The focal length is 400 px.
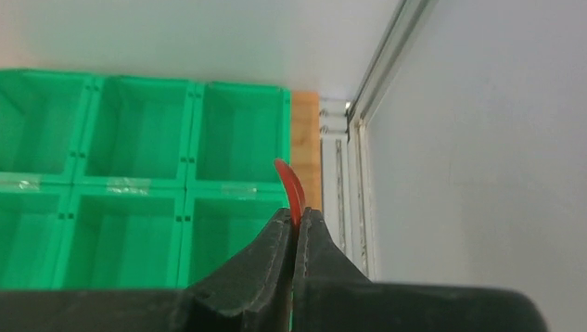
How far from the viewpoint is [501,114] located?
0.300m

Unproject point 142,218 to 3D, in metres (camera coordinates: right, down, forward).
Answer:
(-0.192, 0.067, 0.512)

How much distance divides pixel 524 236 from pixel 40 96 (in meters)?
0.600

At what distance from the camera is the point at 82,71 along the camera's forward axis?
0.581 metres

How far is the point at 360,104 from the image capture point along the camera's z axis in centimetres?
61.1

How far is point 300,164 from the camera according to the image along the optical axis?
0.573m

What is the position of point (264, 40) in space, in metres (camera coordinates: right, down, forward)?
(-0.037, -0.162, 0.518)

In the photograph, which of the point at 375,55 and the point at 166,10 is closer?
the point at 166,10

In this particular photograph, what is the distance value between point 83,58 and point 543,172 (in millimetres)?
562

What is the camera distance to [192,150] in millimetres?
475

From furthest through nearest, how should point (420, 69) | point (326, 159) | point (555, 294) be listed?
1. point (326, 159)
2. point (420, 69)
3. point (555, 294)

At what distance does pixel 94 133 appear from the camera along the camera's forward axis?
47.4cm

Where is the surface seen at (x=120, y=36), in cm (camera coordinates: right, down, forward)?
(-22.0, -16.5, 51.4)

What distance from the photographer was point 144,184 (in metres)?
0.450

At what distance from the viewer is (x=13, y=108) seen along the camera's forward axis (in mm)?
516

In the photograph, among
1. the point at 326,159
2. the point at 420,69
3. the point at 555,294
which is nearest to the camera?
the point at 555,294

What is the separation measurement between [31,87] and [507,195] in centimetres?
58.3

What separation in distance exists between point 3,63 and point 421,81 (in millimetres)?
564

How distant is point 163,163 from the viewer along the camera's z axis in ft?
1.785

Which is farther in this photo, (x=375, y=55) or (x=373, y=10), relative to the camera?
(x=375, y=55)

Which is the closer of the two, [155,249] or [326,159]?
[155,249]

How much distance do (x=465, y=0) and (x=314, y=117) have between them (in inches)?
11.41

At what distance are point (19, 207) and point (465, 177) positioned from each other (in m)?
0.493
